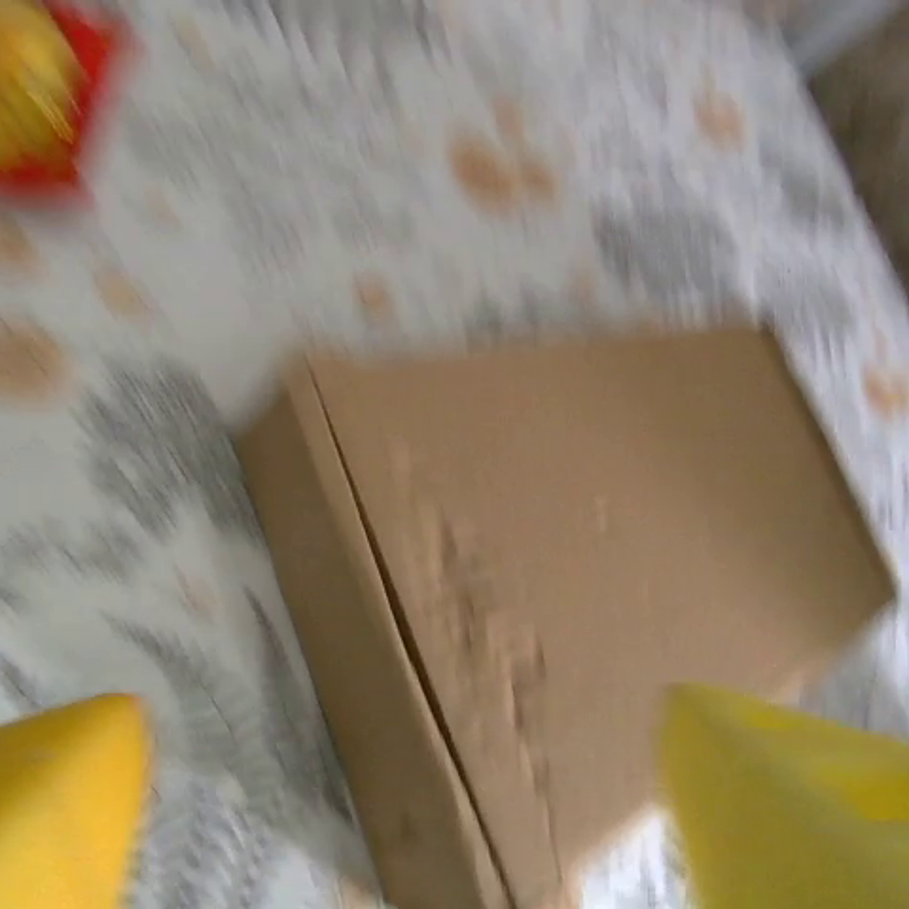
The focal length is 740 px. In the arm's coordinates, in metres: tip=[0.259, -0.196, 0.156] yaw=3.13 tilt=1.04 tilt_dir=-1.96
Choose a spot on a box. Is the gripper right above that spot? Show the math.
Box: at (527, 534)
Where the gripper would land: (132, 783)
Gap right in the picture: about 0.100 m
Gap up in the picture: about 0.073 m
Picture right, in the arm's axes = (cos(yaw), sin(yaw)) = (cos(3.13), sin(3.13)) = (-1.000, 0.012)
Picture up, in the arm's axes = (-sin(yaw), cos(yaw)) = (-0.012, -1.000)
Move = gap right * picture right + gap up * picture up = 0.100 * (-1.000, 0.012) + 0.073 * (-0.012, -1.000) = (-0.101, -0.072) m
Goal = tip + move = (0.259, -0.196) + (-0.101, -0.072) = (0.158, -0.268) m
Length of the move = sqrt((-0.101)^2 + (-0.072)^2) = 0.124 m
Lined up (within 0.02 m)? 0.124 >= 0.02, so no
